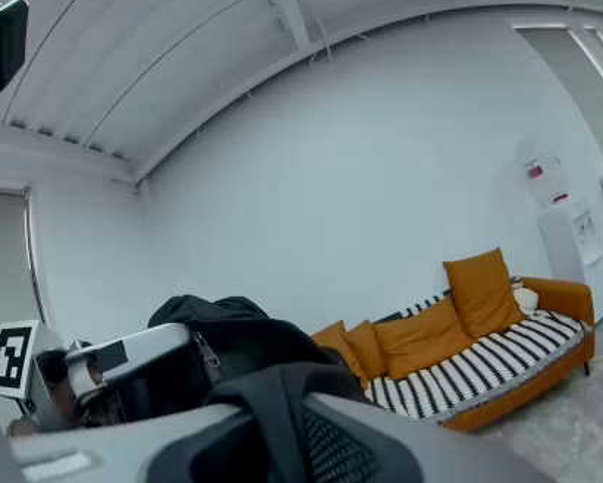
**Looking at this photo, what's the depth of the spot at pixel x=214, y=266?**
It's 183.2 centimeters away.

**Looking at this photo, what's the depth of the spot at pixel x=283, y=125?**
It's 181.0 centimeters away.

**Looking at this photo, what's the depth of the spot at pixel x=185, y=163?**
It's 204.0 centimeters away.

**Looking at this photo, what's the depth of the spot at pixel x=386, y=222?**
It's 152.8 centimeters away.

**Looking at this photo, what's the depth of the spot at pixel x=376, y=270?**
It's 150.8 centimeters away.

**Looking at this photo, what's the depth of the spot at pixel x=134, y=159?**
It's 196.5 centimeters away.

